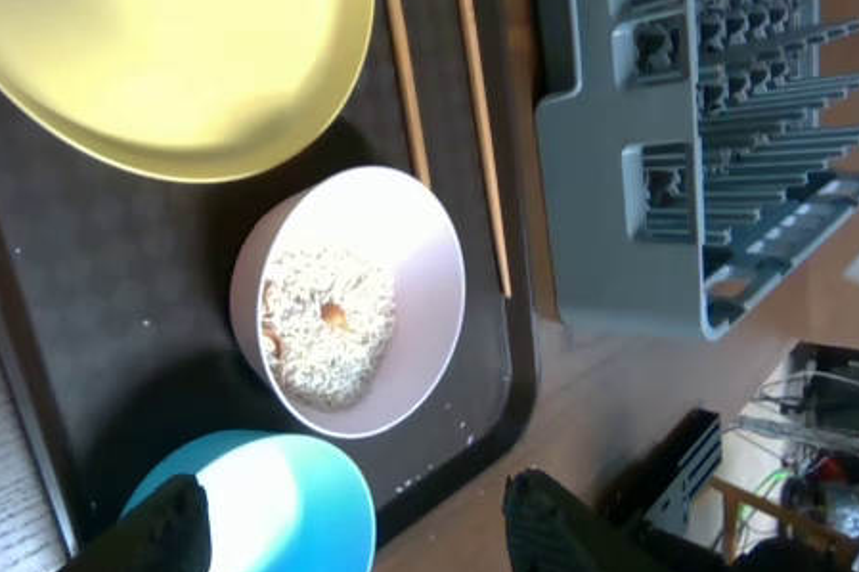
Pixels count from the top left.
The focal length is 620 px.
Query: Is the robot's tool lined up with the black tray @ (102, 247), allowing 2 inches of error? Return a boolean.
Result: false
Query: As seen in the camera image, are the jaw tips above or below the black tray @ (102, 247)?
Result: below
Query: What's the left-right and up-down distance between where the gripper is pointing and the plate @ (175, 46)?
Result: 3 inches left / 2 inches up
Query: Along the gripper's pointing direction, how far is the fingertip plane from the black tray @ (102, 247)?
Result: 6 inches
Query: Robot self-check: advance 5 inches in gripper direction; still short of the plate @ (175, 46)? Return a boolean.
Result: true
